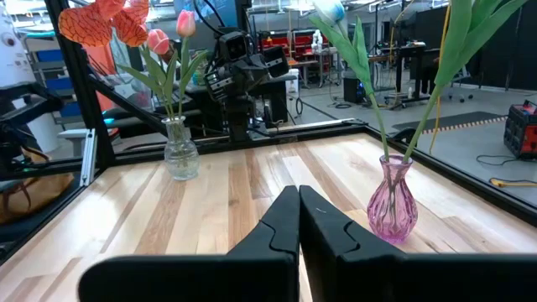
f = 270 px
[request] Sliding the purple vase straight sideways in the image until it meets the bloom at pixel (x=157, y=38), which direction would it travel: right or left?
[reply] left
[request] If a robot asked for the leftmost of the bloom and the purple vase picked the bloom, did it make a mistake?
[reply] no
